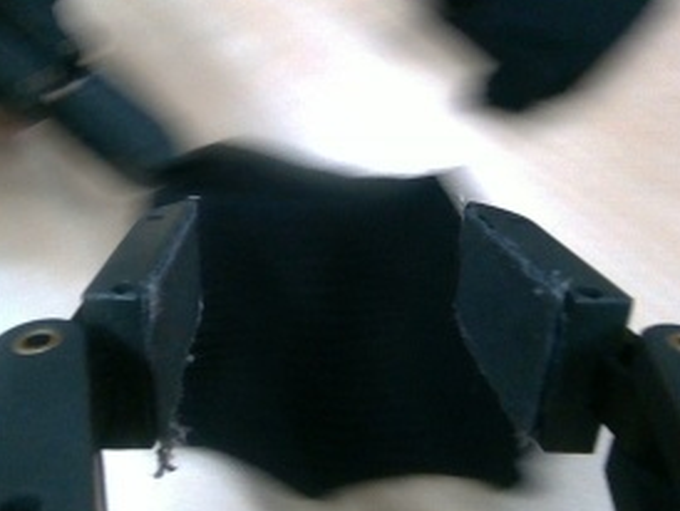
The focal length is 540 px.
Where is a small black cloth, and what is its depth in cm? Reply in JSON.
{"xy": [338, 395], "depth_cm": 15.6}
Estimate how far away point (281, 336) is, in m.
0.168
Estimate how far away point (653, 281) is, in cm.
17.1
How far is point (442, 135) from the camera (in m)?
0.207
